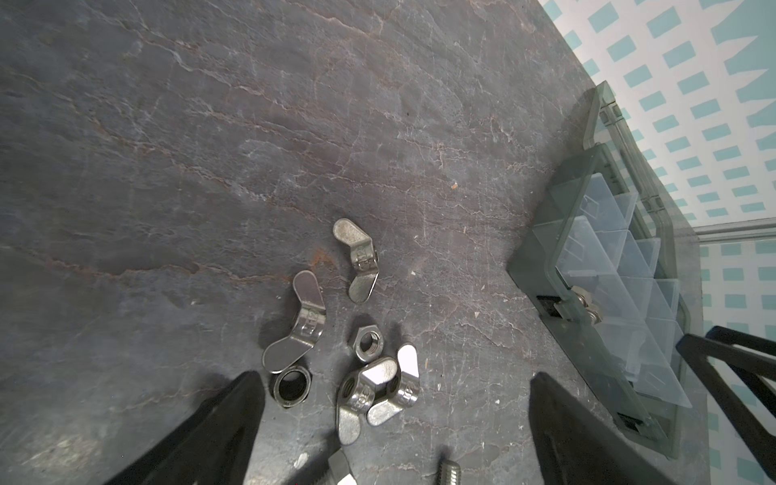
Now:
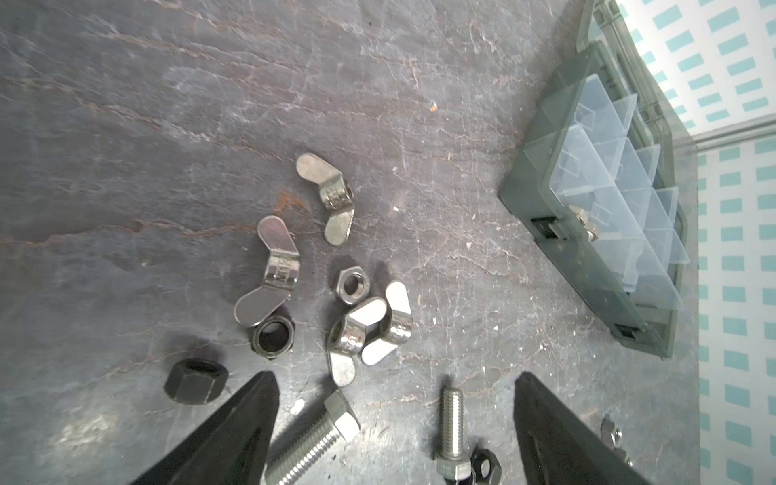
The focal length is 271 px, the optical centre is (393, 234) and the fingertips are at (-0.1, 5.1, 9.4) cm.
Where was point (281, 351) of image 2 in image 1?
[296, 401]
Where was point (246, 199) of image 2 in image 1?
[287, 253]
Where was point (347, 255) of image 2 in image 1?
[366, 312]
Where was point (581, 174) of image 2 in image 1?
[585, 259]
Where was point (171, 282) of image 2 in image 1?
[212, 321]
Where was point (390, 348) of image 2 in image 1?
[395, 410]
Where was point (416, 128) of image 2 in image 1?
[438, 203]
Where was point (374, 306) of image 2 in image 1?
[385, 366]
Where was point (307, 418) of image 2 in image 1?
[308, 474]
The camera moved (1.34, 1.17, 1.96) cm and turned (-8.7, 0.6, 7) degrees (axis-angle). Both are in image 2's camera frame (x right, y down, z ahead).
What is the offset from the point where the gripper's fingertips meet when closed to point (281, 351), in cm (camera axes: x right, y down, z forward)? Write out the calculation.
Same point in image 1: (296, 401)
Lens distortion: small
With the camera's turn undone = (296, 401) rotated by (8.7, -0.6, -7) degrees = (318, 359)
Disparity in x = 318 - 281 = 37 px
Pixels from centre = 318 - 393 = -75 px
Depth = (focal length * move right - pixels from centre * move ahead) / disparity = (271 * 1.34 - (-75) * 1.96) / 37 = (363.14 - (-147)) / 37 = 510.14 / 37 = 13.8 cm
Right of the camera ≈ -5.7 cm
Down from the camera ≈ 5.6 cm
Offset = (right, down, depth) - fingertips = (-5.7, 5.6, 13.8) - (-0.1, 5.1, 9.4) = (-5.6, 0.5, 4.4) cm
Between the fingers? no
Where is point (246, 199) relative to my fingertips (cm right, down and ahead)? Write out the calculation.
Same point in image 1: (287, 253)
Lens distortion: small
With the camera's turn undone = (287, 253) rotated by (8.7, -0.6, -7) degrees = (285, 225)
Disparity in x = 285 - 246 = 39 px
Pixels from centre = 285 - 393 = -108 px
Depth = (focal length * move right - pixels from centre * move ahead) / disparity = (271 * 1.34 - (-108) * 1.96) / 39 = (363.14 - (-211.68)) / 39 = 574.82 / 39 = 14.7 cm
Right of the camera = (x - centre x) * depth / focal length = (246 - 393) * 14.7 / 271 = -8.0 cm
Down from the camera = (y - centre y) * depth / focal length = (199 - 234) * 14.7 / 271 = -1.9 cm
Offset = (right, down, depth) - fingertips = (-8.0, -1.9, 14.7) - (-0.1, 5.1, 9.4) = (-7.9, -7.0, 5.3) cm
Between the fingers? no
